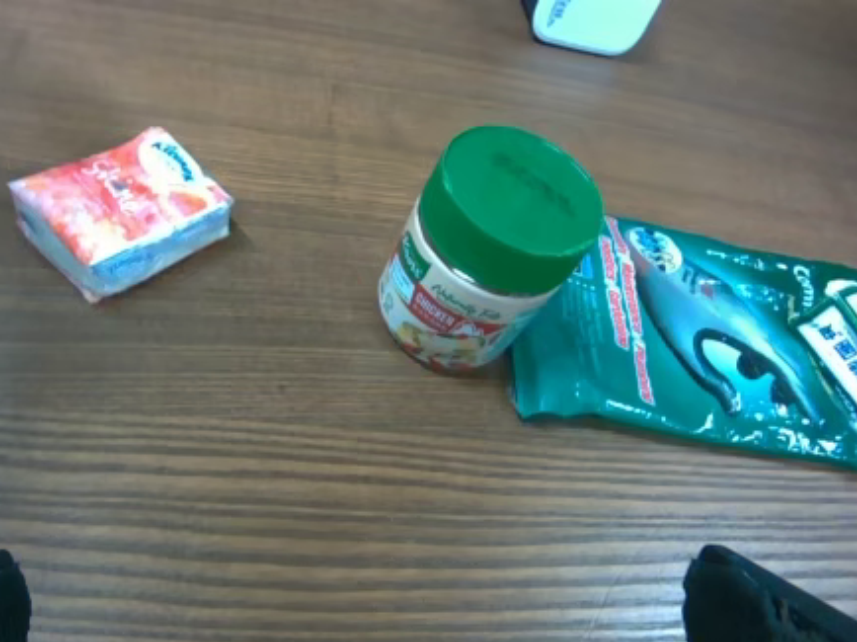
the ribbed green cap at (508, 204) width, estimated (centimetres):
6.0
